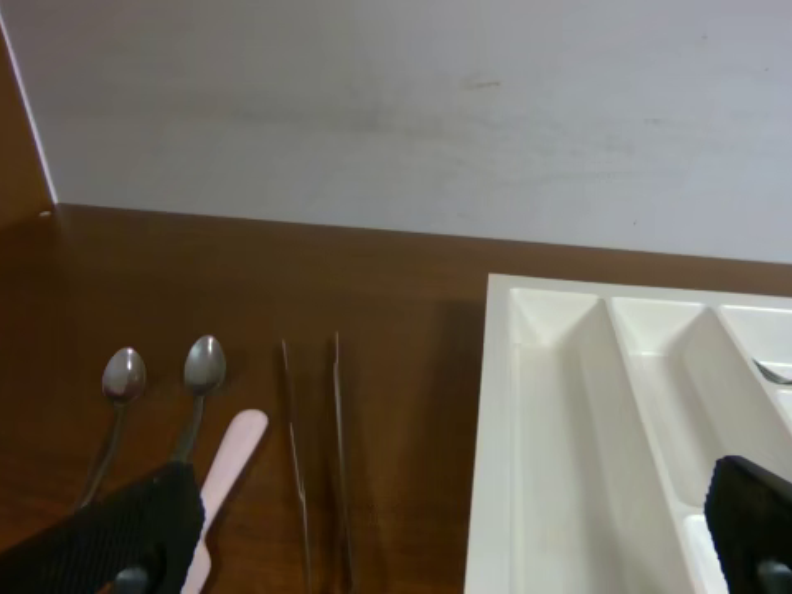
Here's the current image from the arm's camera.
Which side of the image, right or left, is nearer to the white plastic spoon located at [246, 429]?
left
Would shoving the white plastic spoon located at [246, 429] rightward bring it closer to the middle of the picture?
yes
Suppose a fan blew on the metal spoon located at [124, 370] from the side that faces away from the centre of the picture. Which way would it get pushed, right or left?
right
